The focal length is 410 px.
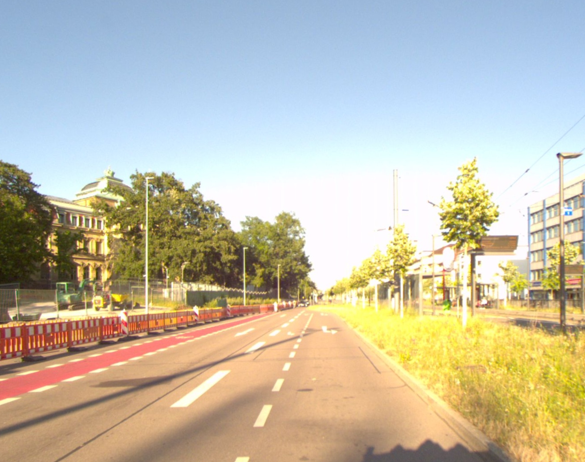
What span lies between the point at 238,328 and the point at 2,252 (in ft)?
100

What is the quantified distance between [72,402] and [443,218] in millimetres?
10933

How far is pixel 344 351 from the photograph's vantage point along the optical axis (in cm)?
1189

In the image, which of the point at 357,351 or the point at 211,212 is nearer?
the point at 357,351

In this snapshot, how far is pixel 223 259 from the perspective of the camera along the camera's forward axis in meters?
69.0

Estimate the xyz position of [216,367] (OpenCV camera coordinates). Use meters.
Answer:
(-1.92, 3.48, 9.97)

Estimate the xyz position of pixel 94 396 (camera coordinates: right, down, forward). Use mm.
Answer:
(-3677, 3079, 7315)

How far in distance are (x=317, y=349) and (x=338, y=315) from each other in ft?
71.2

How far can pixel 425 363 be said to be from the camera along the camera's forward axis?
8.67 metres

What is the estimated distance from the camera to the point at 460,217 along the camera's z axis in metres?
12.6

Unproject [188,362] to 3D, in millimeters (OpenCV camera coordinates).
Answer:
(-2866, 3669, 10952)

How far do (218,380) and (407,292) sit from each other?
824 inches

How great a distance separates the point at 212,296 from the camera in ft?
166

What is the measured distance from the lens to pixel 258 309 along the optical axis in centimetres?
4946

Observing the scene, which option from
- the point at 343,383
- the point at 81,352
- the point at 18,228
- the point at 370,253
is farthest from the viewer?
the point at 18,228

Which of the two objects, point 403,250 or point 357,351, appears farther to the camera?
point 403,250

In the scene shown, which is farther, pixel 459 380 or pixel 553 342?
pixel 553 342

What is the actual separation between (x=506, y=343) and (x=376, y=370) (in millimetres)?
3965

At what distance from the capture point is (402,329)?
16.8m

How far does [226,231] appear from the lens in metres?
69.3

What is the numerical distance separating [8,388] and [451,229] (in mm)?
12405

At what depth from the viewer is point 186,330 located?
2336 centimetres

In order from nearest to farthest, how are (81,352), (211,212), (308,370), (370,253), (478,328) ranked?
(308,370) < (478,328) < (81,352) < (370,253) < (211,212)
